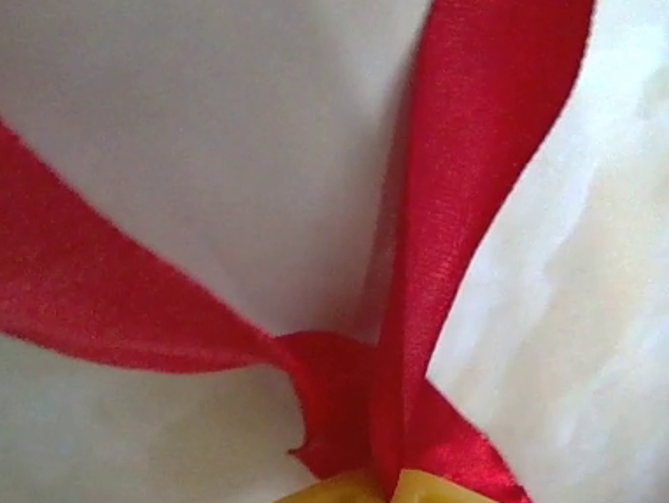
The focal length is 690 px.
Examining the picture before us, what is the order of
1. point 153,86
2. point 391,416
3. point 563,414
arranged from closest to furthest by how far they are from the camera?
1. point 153,86
2. point 391,416
3. point 563,414

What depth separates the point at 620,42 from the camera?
0.088m

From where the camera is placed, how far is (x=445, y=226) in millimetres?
85

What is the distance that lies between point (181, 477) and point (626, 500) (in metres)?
0.103

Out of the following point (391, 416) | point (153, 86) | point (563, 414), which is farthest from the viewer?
point (563, 414)

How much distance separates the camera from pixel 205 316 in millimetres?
78

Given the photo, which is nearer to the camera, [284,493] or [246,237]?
[246,237]

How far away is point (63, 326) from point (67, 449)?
0.057ft

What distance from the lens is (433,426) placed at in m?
0.101

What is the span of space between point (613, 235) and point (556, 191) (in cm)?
1.6

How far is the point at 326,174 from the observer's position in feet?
0.256

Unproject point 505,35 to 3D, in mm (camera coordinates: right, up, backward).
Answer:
(20, 25, -78)

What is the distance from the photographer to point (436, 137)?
0.080 meters

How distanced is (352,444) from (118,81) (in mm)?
55

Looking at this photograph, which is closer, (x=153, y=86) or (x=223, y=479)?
(x=153, y=86)

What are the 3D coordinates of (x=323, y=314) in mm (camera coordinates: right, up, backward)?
(-1, -8, -87)

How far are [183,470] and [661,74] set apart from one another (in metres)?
0.084

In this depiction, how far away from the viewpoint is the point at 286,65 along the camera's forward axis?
7.1cm

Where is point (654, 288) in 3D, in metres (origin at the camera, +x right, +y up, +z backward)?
(0.055, -0.006, -0.114)

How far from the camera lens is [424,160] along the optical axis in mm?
80

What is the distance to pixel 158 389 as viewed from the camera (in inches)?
3.22

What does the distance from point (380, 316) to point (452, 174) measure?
0.021m

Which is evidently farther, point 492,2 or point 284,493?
point 284,493
